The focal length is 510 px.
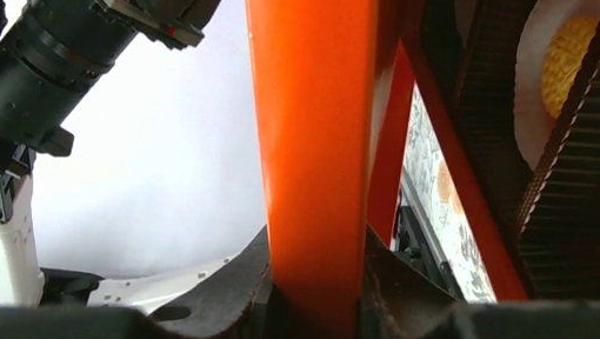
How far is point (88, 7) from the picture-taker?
28.7cm

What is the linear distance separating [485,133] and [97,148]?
1.994 feet

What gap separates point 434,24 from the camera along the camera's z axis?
368mm

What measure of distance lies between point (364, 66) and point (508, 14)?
0.238 m

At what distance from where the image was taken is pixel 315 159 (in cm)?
7.5

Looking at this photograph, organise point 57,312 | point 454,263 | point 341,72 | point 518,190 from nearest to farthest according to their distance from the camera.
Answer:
1. point 57,312
2. point 341,72
3. point 518,190
4. point 454,263

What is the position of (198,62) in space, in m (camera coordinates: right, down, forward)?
(-0.138, -0.146, 0.696)

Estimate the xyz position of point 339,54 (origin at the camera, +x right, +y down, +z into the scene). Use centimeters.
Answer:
(0.5, -1.5, 6.6)

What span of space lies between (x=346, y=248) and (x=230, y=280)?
0.022 m

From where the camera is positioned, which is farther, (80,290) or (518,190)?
(80,290)

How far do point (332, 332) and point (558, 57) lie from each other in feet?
0.683

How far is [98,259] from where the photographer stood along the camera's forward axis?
0.826m

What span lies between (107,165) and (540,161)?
2.206 feet

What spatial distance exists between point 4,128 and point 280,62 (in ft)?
1.017

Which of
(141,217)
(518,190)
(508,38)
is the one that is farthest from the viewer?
(141,217)

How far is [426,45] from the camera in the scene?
0.362m

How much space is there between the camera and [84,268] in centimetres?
83.0

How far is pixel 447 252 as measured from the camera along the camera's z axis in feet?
1.444

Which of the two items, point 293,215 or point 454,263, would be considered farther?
point 454,263

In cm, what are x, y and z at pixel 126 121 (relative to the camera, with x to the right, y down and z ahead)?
(-24.5, -6.8, 72.8)

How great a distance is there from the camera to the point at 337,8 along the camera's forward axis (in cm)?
6.2

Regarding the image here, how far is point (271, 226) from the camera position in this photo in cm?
8.4

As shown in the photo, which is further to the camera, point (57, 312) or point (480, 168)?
point (480, 168)
